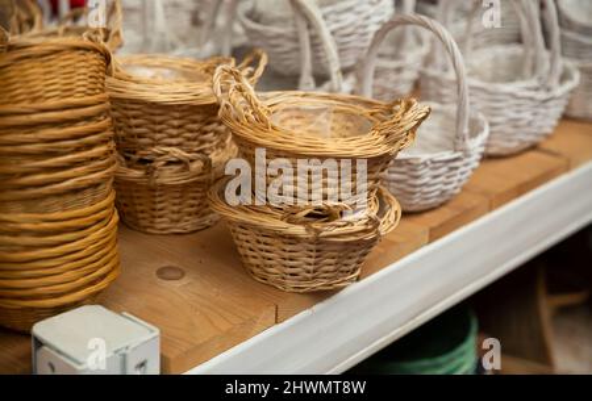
The stack of wicker baskets @ (312, 199) — how wide is it in reality?
A. 0.4 feet
B. 0.7 feet
C. 2.7 feet
D. 1.4 feet
B.
